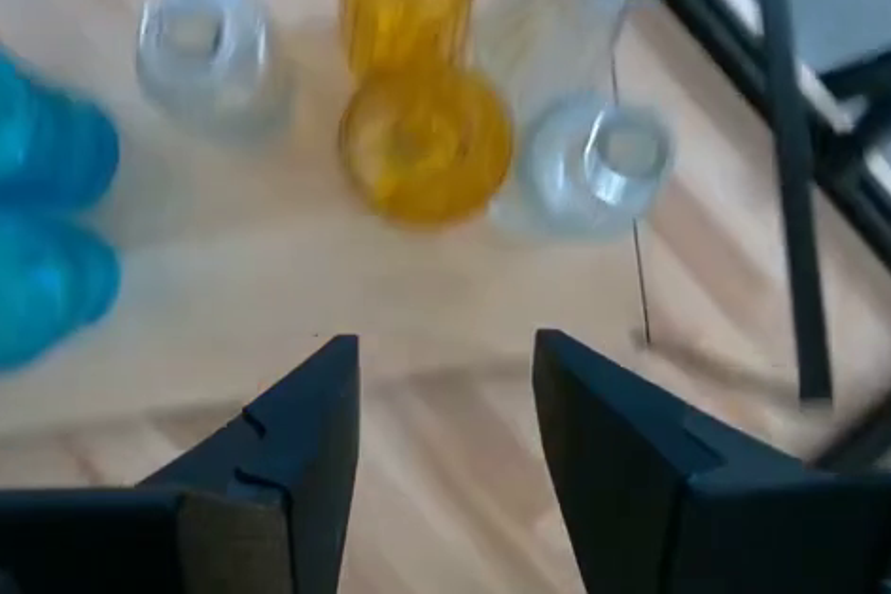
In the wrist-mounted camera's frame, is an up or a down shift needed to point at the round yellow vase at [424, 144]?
up
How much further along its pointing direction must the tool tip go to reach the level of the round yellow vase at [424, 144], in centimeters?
around 13.8 cm
